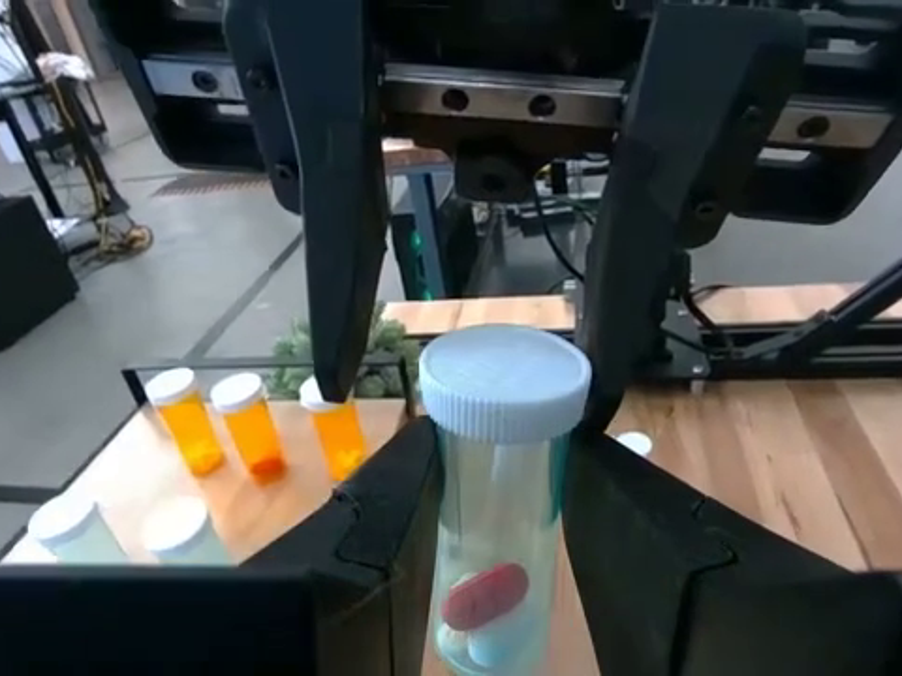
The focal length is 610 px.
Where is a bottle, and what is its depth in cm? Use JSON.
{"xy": [171, 391], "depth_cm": 33.4}
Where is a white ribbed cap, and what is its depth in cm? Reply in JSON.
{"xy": [506, 374], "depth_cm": 10.0}
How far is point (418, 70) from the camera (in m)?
0.13
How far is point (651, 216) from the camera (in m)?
0.11
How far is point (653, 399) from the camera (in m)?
0.58
